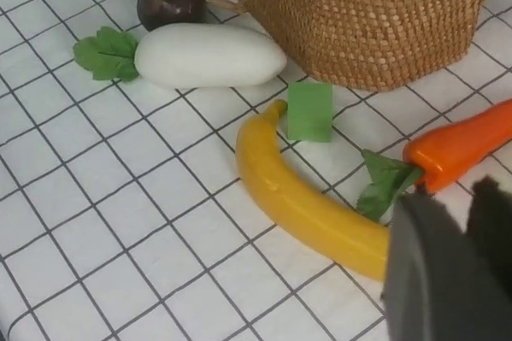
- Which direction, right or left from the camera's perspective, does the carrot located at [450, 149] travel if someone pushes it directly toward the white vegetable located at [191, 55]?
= left
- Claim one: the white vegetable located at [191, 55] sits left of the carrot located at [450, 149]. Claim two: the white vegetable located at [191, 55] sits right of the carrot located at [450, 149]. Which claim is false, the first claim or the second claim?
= the second claim
